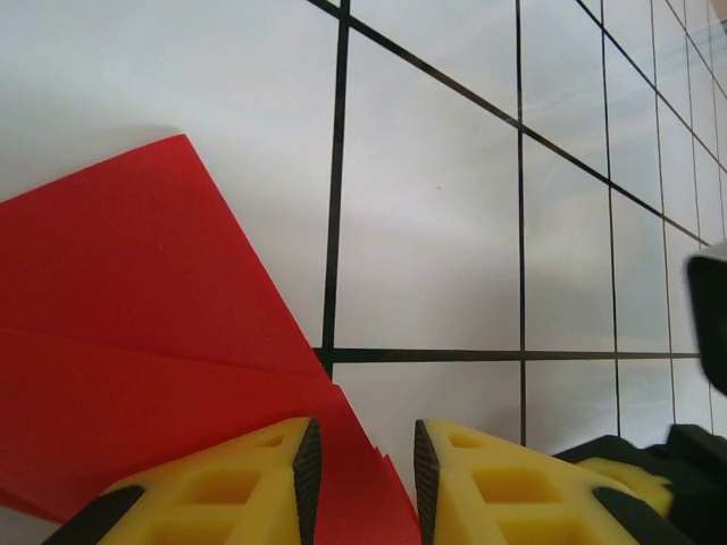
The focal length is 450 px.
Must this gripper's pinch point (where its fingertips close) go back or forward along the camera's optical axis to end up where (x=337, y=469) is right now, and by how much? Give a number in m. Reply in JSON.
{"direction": "forward", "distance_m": 0.020}

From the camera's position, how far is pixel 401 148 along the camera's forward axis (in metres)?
0.15

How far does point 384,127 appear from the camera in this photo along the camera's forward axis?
0.14 metres

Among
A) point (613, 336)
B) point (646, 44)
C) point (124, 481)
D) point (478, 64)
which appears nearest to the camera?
point (124, 481)

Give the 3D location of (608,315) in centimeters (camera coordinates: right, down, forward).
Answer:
(13.6, 2.2, 24.6)

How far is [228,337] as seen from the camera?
0.319 ft

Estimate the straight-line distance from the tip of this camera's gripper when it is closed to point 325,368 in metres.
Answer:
0.03

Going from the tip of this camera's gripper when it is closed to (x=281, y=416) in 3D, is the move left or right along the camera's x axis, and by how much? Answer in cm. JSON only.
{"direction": "left", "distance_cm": 1.9}

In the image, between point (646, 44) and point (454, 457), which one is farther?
point (646, 44)

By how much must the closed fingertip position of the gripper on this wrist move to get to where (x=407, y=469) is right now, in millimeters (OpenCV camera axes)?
(13, 25, 42)

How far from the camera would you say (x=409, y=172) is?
0.15 metres

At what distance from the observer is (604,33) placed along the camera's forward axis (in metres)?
0.28

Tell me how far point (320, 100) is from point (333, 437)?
9.1cm

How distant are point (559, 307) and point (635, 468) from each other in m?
0.09

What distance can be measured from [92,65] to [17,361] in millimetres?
58

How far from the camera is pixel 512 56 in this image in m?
0.20

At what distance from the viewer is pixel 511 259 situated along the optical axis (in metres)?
0.18

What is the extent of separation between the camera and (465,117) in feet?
0.56

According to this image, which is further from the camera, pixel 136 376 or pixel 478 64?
pixel 478 64

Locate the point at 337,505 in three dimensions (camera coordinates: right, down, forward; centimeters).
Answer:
(-0.6, 5.8, 11.2)

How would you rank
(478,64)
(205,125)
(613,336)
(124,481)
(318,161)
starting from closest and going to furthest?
(124,481)
(205,125)
(318,161)
(478,64)
(613,336)

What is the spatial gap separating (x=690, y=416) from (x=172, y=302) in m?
0.39

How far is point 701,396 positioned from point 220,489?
41.3 centimetres

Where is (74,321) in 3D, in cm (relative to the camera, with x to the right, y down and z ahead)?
(-5.1, 0.8, 7.9)

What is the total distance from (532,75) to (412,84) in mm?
90

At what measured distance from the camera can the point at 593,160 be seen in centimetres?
24.9
